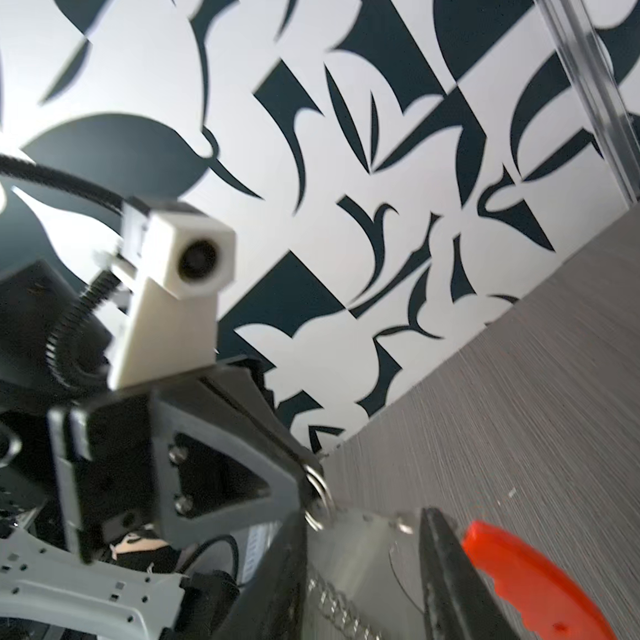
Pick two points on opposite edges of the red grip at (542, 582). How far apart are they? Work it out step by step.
Physical size: about 2.1 cm
Edges: (516, 608), (557, 568)
Size in pixels = sqrt((557 - 516)^2 + (608 - 568)^2) = 57 px
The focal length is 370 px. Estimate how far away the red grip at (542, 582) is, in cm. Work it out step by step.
Distance = focal length * physical size / size in pixels = 370 * 2.1 / 57 = 13.6 cm
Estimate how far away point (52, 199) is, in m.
0.516
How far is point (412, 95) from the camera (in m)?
0.515
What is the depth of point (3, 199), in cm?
51.0
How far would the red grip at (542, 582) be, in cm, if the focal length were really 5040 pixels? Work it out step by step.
Distance = focal length * physical size / size in pixels = 5040 * 2.1 / 57 = 185.7 cm
